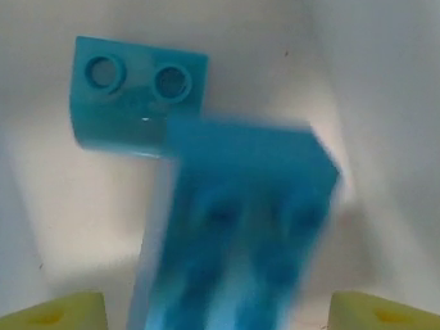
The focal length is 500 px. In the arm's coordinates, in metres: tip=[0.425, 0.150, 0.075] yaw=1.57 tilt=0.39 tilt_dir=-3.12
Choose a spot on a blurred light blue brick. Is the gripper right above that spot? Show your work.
Blurred light blue brick: pixel (234, 256)
Where the gripper would land: (217, 292)
Offset right in the picture ≈ 0.003 m
Offset up in the picture ≈ 0.008 m
Picture right, in the arm's axes = (cos(yaw), sin(yaw)) = (cos(1.57), sin(1.57)) = (0.001, 1.000)
Picture up, in the arm's axes = (-sin(yaw), cos(yaw)) = (-1.000, 0.001)
Move = offset right × picture right + offset up × picture up = 0.003 × (0.001, 1.000) + 0.008 × (-1.000, 0.001) = (-0.008, 0.003) m
Target = tip + move = (0.425, 0.150) + (-0.008, 0.003) = (0.417, 0.153) m
Distance to move = √((-0.008)² + 0.003²) = 0.009 m
Lined up (within 0.02 m)? 0.009 < 0.02, so yes
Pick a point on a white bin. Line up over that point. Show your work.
White bin: pixel (413, 11)
Where the gripper would land: (217, 292)
Offset right in the picture ≈ 0.058 m
Offset up in the picture ≈ 0.066 m
Picture right, in the arm's axes = (cos(yaw), sin(yaw)) = (cos(1.57), sin(1.57)) = (0.001, 1.000)
Picture up, in the arm's axes = (-sin(yaw), cos(yaw)) = (-1.000, 0.001)
Move = offset right × picture right + offset up × picture up = 0.058 × (0.001, 1.000) + 0.066 × (-1.000, 0.001) = (-0.066, 0.058) m
Target = tip + move = (0.425, 0.150) + (-0.066, 0.058) = (0.359, 0.208) m
Distance to move = √((-0.066)² + 0.058²) = 0.088 m
Already lined up (within 0.02 m)? 0.088 ≥ 0.02, so no
